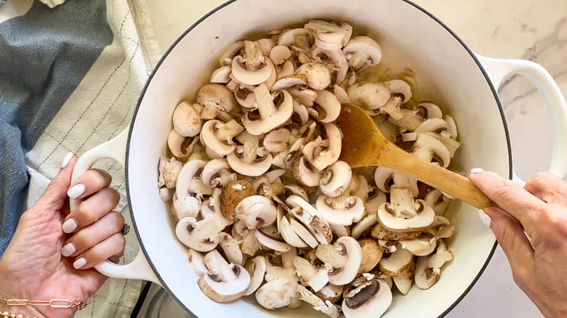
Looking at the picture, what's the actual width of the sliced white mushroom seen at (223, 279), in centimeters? 3.9 centimeters
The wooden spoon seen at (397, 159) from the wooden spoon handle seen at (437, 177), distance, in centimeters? 3.4 centimeters
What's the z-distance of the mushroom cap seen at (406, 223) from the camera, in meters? 0.548 meters
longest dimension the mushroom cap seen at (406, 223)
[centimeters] 4.3 centimeters
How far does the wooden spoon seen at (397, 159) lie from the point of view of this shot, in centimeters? 54.5 centimeters
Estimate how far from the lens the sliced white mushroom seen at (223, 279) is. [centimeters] 55.4 centimeters
